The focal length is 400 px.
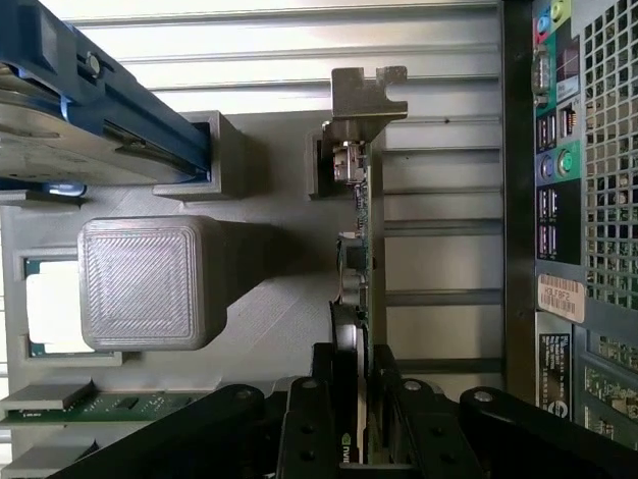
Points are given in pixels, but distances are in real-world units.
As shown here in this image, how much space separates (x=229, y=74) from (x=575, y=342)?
0.778 feet

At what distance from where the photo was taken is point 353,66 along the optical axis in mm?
227

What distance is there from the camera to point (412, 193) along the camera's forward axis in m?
0.227

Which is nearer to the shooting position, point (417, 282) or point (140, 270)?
point (140, 270)

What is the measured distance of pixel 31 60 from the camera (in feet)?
0.259

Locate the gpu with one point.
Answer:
(362, 228)

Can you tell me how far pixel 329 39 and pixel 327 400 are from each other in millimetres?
201

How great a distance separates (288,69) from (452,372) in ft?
0.643

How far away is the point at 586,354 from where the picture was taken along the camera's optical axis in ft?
0.649

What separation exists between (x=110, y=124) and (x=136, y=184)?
0.119 meters

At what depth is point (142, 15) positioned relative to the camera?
231 mm

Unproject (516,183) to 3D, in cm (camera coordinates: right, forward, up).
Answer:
(10.1, 20.5, 2.8)

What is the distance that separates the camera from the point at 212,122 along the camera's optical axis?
7.25 inches

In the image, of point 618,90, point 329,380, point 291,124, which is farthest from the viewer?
point 291,124

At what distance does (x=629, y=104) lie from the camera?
5.48 inches

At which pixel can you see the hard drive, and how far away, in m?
[94, 105], 0.102 m

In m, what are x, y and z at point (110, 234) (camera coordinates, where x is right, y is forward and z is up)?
(-0.043, 0.082, 0.001)

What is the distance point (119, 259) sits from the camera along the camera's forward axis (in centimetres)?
8.2

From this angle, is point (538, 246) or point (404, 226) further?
point (404, 226)
